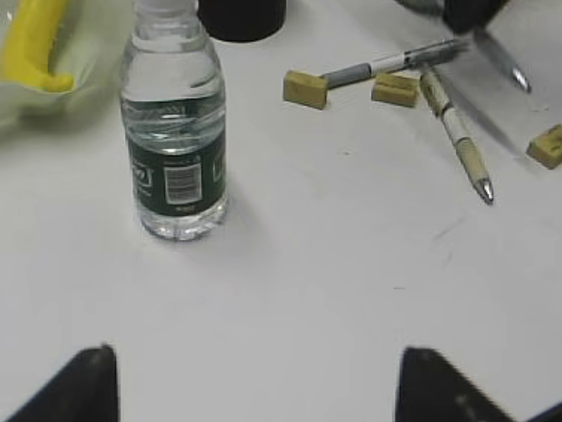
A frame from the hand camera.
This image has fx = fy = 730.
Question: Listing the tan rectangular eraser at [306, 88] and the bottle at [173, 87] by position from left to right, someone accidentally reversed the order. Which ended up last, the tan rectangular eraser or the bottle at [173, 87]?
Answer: the bottle

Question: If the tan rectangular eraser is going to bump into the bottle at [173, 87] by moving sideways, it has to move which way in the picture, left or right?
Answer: left

